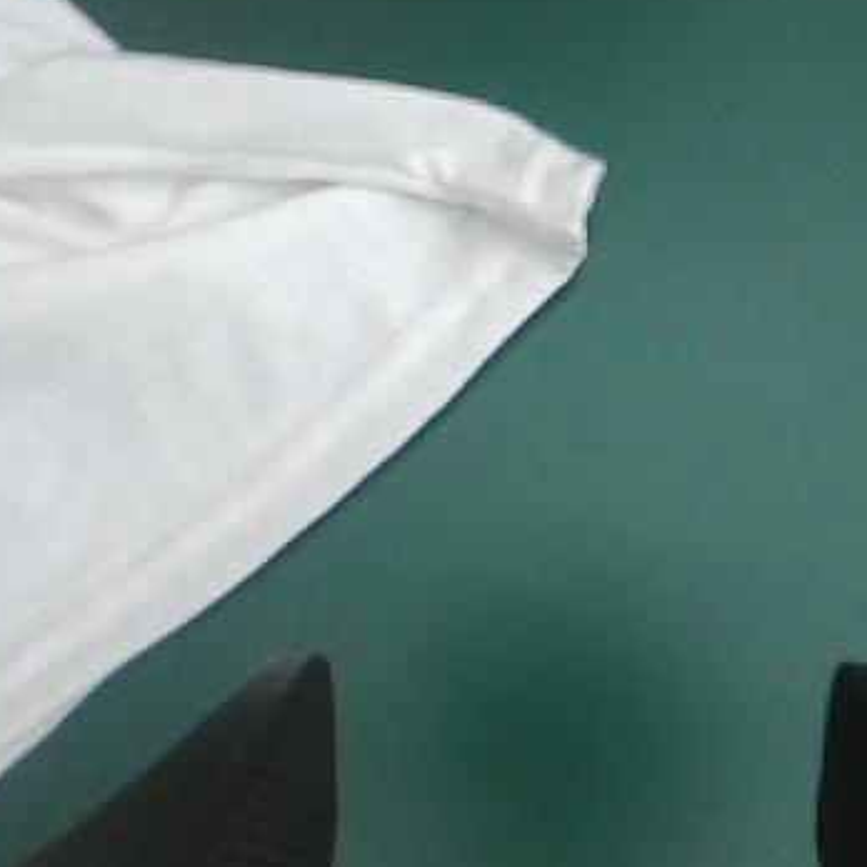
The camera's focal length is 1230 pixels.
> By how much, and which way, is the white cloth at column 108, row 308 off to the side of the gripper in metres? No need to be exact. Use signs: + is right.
-0.11
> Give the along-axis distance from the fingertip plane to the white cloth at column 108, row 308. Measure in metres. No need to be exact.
0.17
